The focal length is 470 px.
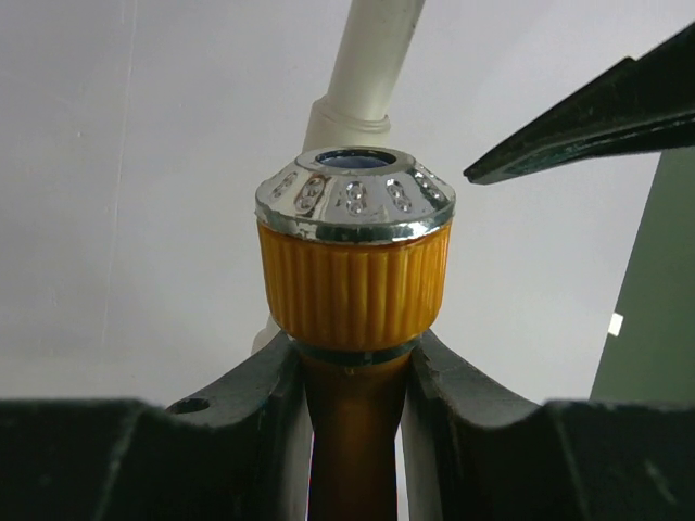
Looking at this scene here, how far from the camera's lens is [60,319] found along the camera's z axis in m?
0.498

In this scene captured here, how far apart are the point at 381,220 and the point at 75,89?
0.488m

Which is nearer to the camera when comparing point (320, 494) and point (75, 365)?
point (320, 494)

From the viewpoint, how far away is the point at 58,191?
471 mm

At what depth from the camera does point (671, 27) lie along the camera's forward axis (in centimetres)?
62.6

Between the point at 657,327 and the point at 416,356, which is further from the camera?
the point at 657,327

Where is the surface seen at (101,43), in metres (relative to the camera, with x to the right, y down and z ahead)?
(-0.235, -0.207, 0.454)

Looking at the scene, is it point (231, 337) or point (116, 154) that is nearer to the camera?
point (116, 154)

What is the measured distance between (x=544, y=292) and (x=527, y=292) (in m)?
0.031

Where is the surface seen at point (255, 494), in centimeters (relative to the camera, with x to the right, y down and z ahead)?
(-1.2, 3.0, 6.1)

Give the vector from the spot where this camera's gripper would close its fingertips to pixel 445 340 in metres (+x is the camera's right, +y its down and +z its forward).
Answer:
(0.131, 0.091, 0.483)

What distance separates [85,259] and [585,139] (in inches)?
19.47

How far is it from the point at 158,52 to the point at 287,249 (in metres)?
0.468

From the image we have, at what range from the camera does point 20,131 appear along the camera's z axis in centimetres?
45.2

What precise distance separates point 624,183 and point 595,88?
0.631 m

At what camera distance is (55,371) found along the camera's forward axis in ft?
1.668

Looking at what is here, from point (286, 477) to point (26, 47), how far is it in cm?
51.6

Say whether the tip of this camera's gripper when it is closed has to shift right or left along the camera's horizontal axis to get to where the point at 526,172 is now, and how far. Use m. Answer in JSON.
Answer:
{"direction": "right", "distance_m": 0.060}

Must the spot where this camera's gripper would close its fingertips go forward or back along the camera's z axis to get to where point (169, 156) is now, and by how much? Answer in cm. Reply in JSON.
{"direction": "forward", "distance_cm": 34.3}

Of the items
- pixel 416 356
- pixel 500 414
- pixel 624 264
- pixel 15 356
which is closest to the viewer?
pixel 500 414

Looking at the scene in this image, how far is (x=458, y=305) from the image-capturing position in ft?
2.057

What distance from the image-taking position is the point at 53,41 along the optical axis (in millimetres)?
443

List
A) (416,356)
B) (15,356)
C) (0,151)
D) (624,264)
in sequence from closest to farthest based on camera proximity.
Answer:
1. (416,356)
2. (0,151)
3. (15,356)
4. (624,264)

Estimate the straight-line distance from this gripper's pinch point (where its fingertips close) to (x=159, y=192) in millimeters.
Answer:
411

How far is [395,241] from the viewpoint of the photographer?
82mm

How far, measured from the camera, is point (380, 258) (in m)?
0.083

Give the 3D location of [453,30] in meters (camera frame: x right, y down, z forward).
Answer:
(0.124, -0.268, 0.542)
